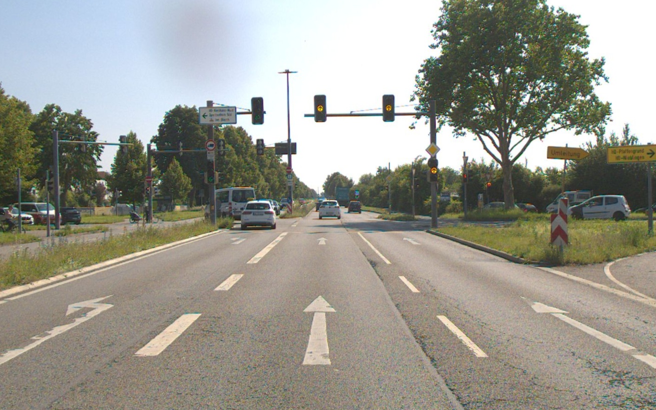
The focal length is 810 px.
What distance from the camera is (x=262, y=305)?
12266 millimetres

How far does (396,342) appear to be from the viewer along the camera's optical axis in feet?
29.9

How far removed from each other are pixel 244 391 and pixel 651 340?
501cm

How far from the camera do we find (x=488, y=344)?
8.82 metres

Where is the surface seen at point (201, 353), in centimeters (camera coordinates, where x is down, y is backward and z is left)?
(144, -831, 129)

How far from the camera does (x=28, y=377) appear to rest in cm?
732

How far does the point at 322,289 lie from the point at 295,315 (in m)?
3.30

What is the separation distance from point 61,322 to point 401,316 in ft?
14.8

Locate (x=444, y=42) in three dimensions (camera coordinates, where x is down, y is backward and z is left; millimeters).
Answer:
(-11898, -61781, -8930)

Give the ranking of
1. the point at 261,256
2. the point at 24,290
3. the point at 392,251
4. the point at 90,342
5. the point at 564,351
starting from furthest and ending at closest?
1. the point at 392,251
2. the point at 261,256
3. the point at 24,290
4. the point at 90,342
5. the point at 564,351

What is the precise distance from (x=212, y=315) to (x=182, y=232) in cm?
2221

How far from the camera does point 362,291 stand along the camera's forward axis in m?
14.3

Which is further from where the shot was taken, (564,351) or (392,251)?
(392,251)

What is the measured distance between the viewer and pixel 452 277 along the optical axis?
16.7 m

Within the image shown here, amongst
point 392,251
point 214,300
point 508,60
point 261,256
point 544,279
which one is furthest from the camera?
point 508,60

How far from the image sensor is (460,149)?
43362mm

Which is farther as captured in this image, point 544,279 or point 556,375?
point 544,279

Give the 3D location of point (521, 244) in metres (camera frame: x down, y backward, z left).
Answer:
(1.15, -24.54, -5.89)

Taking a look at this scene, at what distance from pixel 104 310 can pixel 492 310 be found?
5569mm

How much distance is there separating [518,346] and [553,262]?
38.0 feet

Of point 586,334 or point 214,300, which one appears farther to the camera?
point 214,300

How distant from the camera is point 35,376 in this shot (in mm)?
7334

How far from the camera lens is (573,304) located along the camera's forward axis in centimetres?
1245
